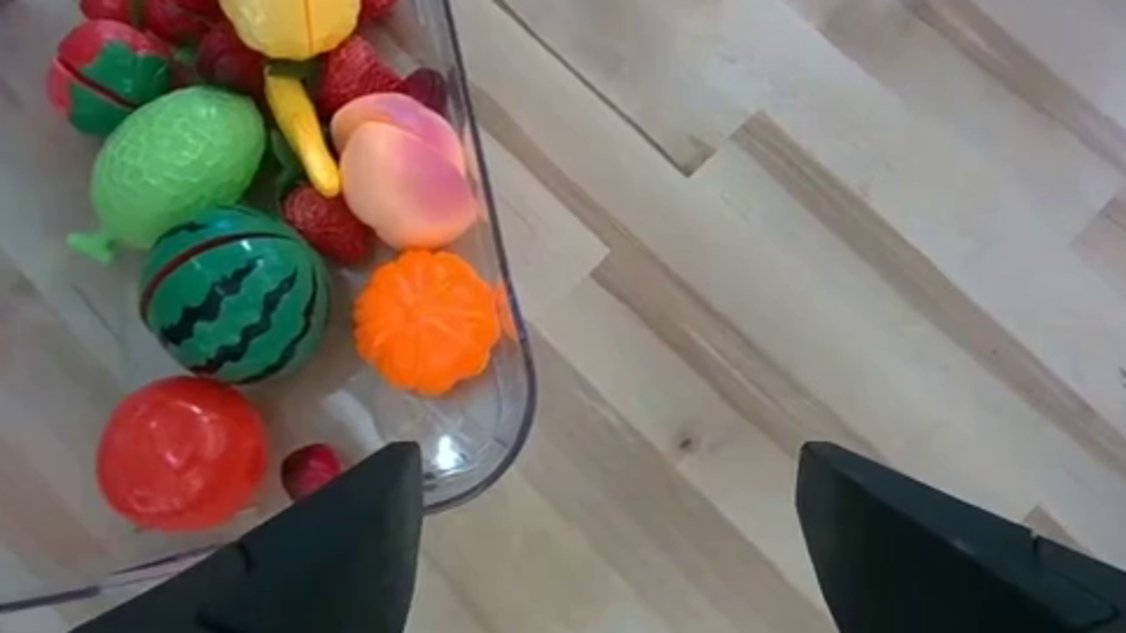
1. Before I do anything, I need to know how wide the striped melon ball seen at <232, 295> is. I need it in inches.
Approximately 2.3 inches.
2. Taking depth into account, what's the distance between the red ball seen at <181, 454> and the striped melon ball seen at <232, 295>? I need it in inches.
About 2.2 inches.
